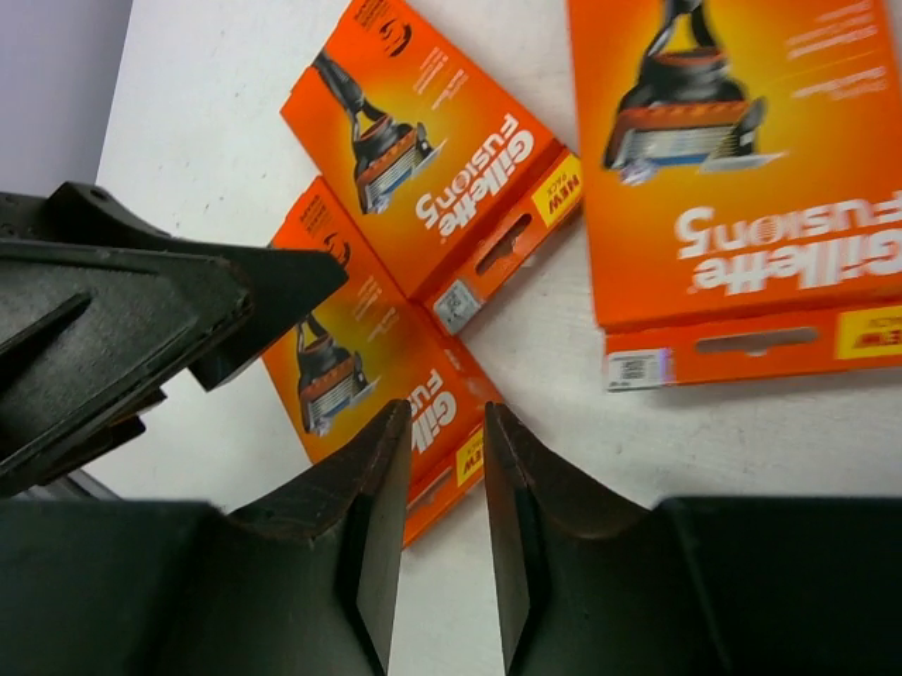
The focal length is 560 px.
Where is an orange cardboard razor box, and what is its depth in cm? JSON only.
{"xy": [453, 179], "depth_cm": 26.1}
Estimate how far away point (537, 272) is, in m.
0.257
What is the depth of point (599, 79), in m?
0.222
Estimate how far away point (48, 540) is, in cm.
3.2
